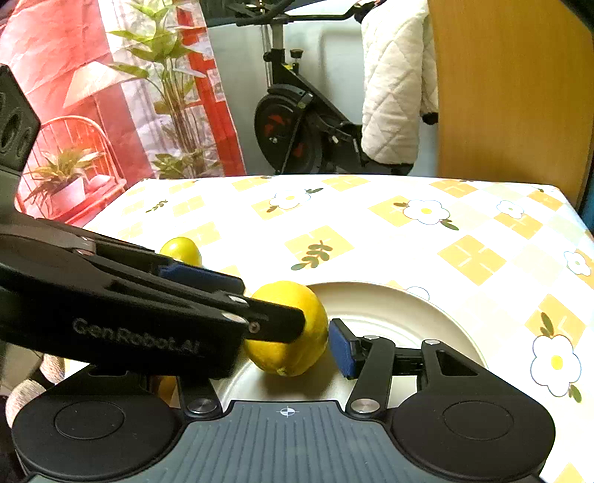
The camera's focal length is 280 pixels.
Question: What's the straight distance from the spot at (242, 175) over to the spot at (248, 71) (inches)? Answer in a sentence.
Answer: It comes to 26.3 inches.

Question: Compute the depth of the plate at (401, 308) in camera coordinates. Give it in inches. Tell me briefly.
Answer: 7.0 inches, roughly.

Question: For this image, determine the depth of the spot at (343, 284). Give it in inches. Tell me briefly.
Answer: 7.8 inches or so.

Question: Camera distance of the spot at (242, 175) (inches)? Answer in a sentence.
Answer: It's 46.5 inches away.

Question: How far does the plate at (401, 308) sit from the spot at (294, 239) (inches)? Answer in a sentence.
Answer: They're about 6.0 inches apart.

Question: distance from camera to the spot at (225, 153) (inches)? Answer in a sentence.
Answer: The depth is 42.7 inches.

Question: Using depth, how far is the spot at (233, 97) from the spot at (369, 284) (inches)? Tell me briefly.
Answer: Best guess: 57.6 inches.

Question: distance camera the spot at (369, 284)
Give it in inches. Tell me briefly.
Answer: Close to 7.5 inches.

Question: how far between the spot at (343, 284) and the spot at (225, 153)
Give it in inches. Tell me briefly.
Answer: Roughly 41.1 inches.

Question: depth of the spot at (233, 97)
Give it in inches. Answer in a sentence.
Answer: It's about 50.9 inches away.

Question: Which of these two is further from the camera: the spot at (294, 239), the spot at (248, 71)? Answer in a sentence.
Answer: The spot at (248, 71), it's more distant.

